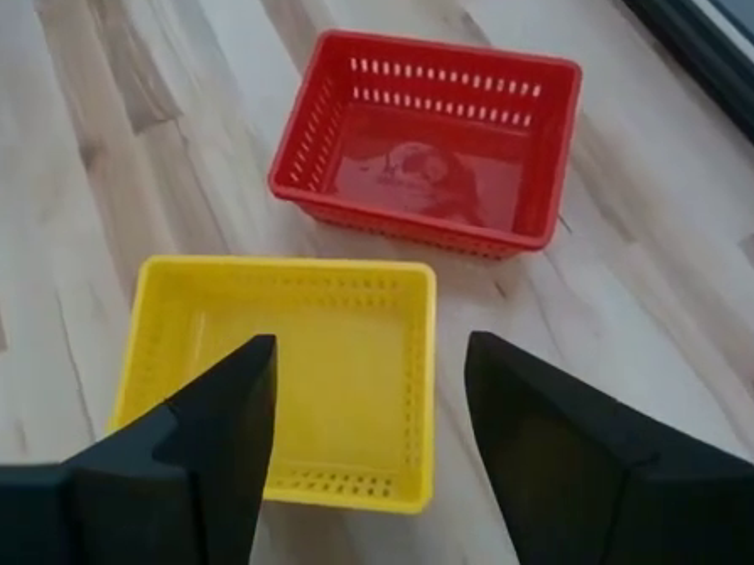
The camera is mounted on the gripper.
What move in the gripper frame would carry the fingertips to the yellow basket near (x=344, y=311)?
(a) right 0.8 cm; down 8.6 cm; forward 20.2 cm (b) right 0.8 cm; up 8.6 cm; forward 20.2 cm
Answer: a
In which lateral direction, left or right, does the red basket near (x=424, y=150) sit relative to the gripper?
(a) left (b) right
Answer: b
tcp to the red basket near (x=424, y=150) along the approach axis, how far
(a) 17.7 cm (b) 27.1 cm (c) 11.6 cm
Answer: b
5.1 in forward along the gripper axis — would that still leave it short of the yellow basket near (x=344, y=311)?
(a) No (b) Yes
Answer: b
